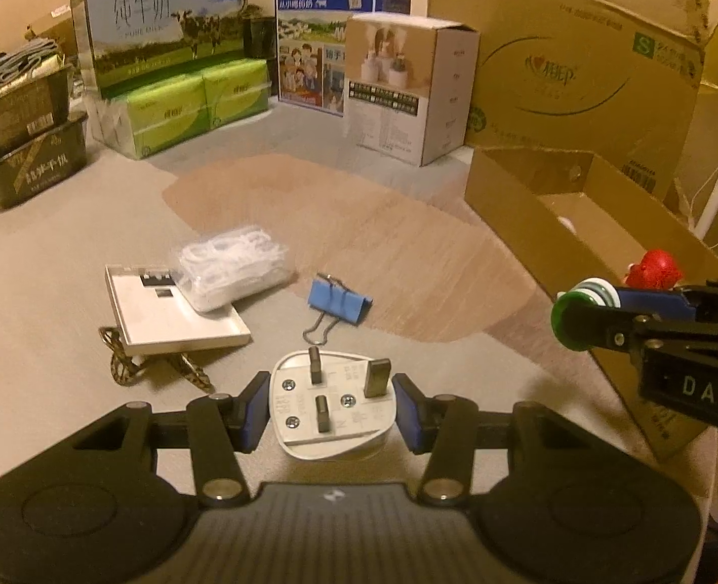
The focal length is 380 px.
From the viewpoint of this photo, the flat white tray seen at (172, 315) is nine inches away.
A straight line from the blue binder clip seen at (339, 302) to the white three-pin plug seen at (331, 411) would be five inches long.
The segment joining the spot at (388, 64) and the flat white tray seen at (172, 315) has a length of fifteen inches.
